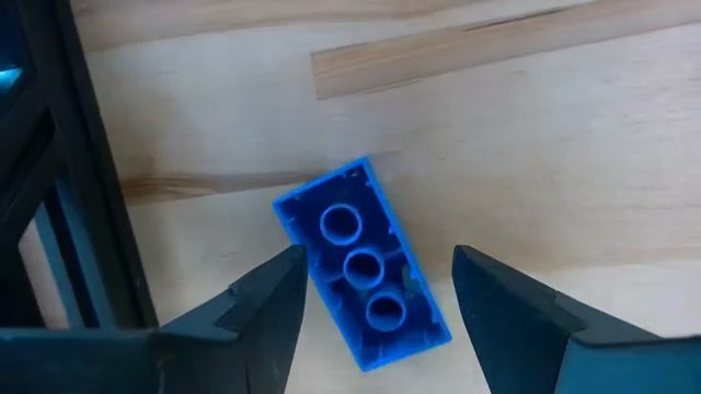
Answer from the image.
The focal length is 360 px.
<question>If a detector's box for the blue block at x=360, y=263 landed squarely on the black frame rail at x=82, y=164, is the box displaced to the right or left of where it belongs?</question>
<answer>left</answer>
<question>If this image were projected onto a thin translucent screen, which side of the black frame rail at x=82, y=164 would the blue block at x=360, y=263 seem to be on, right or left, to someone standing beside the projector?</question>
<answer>right</answer>
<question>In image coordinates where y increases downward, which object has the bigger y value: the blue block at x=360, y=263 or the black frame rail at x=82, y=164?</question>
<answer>the blue block</answer>
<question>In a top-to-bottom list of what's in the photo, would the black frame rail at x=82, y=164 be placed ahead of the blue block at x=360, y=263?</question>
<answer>yes</answer>
